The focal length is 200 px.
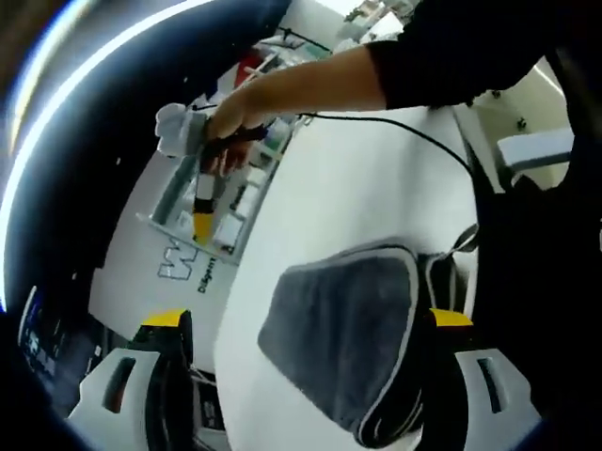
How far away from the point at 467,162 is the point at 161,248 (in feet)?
10.017

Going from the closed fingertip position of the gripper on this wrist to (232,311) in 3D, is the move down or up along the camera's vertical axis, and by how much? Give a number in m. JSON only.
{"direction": "down", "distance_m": 0.465}

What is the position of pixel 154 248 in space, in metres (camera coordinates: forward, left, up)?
(2.209, 2.087, -0.329)

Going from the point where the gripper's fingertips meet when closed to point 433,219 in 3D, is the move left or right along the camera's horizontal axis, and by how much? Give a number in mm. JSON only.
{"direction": "right", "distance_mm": 175}

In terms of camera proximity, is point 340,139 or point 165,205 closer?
point 340,139

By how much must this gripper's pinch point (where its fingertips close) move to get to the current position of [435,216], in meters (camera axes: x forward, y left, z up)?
(0.100, -0.177, 0.062)

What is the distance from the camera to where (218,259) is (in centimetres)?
262.7

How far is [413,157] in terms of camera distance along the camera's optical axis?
30.0cm

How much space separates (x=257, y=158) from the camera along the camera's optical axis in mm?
3167

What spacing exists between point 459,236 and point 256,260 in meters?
0.920

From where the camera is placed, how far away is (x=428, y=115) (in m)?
0.290

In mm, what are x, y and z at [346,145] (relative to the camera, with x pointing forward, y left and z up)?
(577, -132, 248)

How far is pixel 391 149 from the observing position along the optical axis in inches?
14.42

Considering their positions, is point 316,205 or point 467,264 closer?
point 467,264

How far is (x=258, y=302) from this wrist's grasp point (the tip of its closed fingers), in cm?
66.3

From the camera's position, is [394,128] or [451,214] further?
[394,128]

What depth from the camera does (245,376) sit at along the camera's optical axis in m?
0.530

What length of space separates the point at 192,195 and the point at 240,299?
157.4cm

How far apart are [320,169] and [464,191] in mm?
545

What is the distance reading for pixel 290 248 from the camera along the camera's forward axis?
0.642 m

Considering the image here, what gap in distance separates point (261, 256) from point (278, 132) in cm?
266.3

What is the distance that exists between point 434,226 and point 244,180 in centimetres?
310.9

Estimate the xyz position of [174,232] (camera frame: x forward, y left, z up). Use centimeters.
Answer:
(187.0, 142.9, -8.3)

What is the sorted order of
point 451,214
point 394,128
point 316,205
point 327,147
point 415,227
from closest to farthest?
point 451,214
point 415,227
point 394,128
point 316,205
point 327,147

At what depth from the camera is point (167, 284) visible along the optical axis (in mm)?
2182

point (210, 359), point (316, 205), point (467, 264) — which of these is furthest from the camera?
point (210, 359)

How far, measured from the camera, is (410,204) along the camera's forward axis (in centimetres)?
27.5
